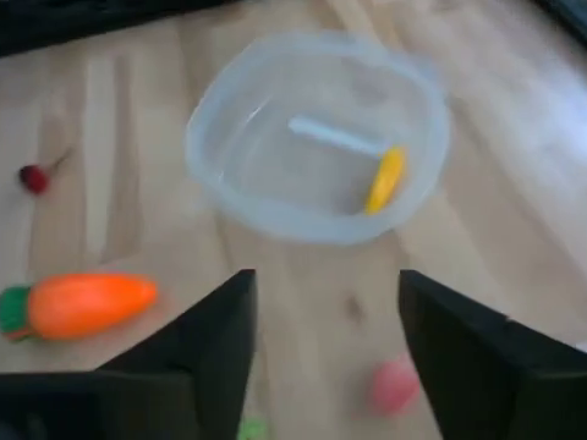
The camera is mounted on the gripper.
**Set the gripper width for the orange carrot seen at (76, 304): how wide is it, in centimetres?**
3.6 centimetres

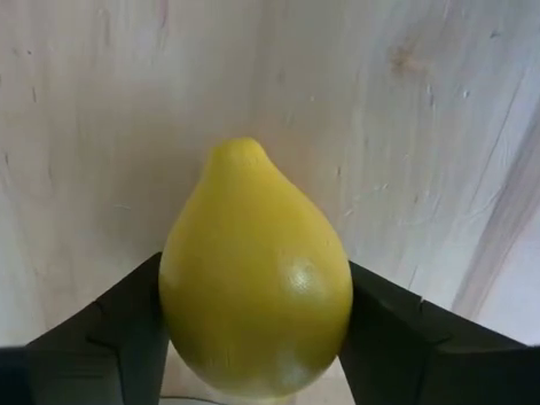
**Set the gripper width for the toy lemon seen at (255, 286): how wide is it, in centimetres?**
4.7 centimetres

